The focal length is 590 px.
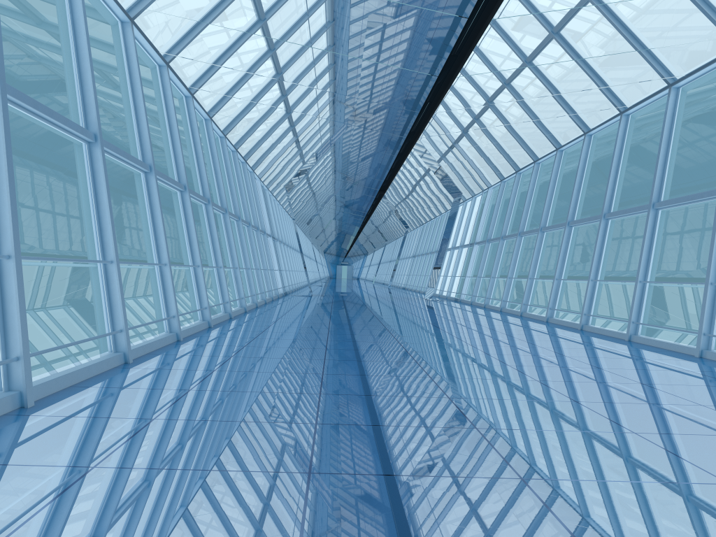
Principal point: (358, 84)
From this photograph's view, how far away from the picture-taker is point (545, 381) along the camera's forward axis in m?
5.56

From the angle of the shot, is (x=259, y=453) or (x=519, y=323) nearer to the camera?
(x=259, y=453)

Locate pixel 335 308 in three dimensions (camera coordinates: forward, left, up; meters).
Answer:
(15.78, 0.59, -5.99)

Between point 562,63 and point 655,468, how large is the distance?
6022 mm

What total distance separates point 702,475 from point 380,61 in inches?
231

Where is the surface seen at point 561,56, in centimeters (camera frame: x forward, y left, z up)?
(811, -279, 38)

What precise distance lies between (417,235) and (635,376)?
37758mm

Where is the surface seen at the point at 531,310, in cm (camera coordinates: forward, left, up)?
(2931, -860, -1119)

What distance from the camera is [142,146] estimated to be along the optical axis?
8444 millimetres

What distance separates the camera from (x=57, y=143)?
3214 centimetres

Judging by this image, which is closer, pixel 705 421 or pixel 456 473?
pixel 456 473

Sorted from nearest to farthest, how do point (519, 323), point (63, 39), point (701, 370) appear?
point (701, 370)
point (519, 323)
point (63, 39)

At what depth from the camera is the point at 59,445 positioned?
308cm

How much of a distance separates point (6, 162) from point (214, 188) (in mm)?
21244

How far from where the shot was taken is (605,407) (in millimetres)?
4502

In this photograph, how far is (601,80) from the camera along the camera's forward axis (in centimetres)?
982

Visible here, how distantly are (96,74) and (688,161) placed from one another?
35885 millimetres

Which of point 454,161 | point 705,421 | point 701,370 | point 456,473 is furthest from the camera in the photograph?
point 454,161

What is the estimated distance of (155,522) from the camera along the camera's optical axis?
7.20 ft

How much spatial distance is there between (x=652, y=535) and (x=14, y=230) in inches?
162

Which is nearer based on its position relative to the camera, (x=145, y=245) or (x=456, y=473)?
(x=456, y=473)

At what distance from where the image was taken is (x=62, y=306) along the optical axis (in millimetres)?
26516

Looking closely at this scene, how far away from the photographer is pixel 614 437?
363cm
